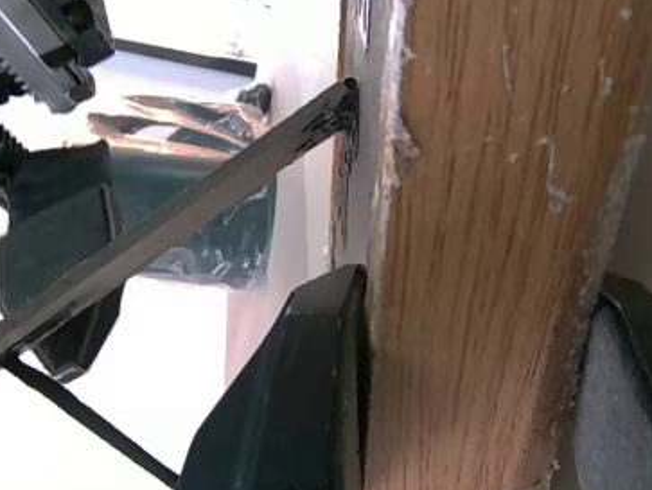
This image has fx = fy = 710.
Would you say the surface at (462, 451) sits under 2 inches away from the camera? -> no
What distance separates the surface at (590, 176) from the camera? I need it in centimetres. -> around 7.2 centimetres
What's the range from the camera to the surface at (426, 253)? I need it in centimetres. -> around 7.6 centimetres
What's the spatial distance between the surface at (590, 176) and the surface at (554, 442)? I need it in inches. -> around 1.6 inches
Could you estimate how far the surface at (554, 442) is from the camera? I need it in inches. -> around 3.7 inches
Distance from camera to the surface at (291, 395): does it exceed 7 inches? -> no
